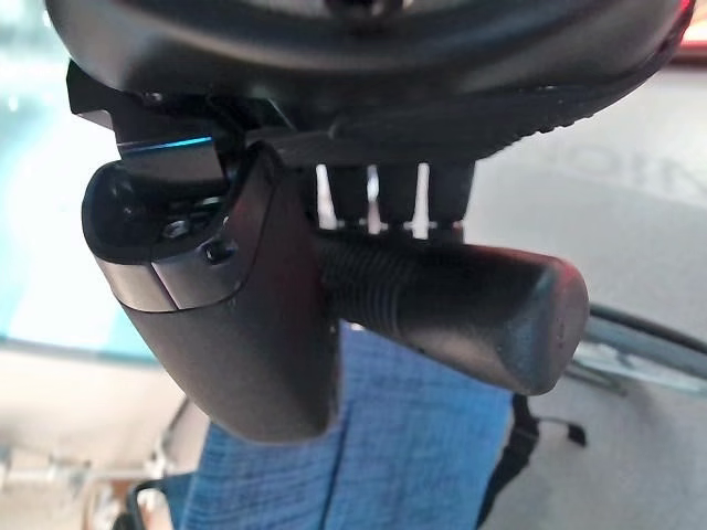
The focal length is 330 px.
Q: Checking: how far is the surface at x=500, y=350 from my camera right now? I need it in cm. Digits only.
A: 8.1
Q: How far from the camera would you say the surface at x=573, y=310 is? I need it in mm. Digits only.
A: 89
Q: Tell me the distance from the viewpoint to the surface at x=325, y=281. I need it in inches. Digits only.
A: 4.0
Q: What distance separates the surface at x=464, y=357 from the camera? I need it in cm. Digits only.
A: 8.7
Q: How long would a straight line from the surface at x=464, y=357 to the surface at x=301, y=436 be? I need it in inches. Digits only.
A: 1.9
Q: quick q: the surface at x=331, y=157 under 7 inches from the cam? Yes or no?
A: Yes
